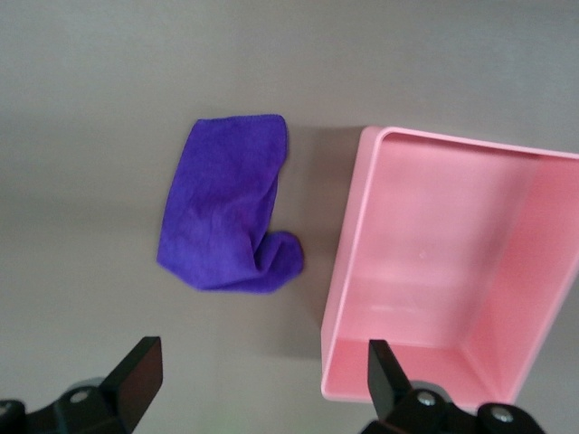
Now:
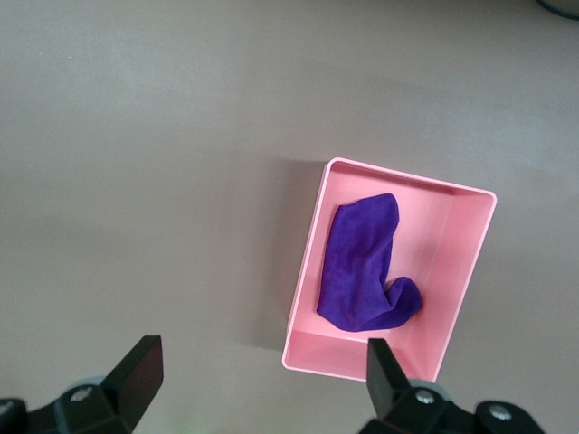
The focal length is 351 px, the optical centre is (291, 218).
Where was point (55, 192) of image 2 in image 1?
[5, 195]
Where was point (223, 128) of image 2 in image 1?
[217, 90]
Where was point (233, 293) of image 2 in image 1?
[252, 300]
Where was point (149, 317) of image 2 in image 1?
[153, 333]
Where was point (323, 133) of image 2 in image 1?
[358, 85]
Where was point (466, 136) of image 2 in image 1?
[564, 73]
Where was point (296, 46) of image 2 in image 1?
out of view
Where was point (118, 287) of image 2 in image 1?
[110, 302]
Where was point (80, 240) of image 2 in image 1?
[52, 251]
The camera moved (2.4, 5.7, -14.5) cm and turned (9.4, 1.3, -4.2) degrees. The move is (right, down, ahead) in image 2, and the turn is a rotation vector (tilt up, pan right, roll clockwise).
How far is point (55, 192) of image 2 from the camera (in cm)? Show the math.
In image 1: (5, 195)
Lens distortion: small
Corrected for the turn = (5, 195) rotated by (-9.4, -1.3, 4.2) degrees = (-7, 231)
Shift in x = -7 − 55 = -62 px
Pixels from centre = -7 − 291 = -298 px
Depth = (focal length × move right − pixels from centre × move ahead) / shift = (351 × 2.4 − (-298) × (-14.5)) / (-62) = (842.4 − 4321) / (-62) = -3478.6 / (-62) = 56.1 cm
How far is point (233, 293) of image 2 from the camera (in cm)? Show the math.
In image 1: (252, 300)
Lens distortion: small
Corrected for the turn = (252, 300) rotated by (-9.4, -1.3, 4.2) degrees = (233, 360)
Shift in y = 360 − 293 = 67 px
Pixels from centre = 360 − 218 = 142 px
Depth = (focal length × move down − pixels from centre × move ahead) / shift = (351 × 5.7 − 142 × (-14.5)) / 67 = (2000.7 − (-2059)) / 67 = 4059.7 / 67 = 60.6 cm
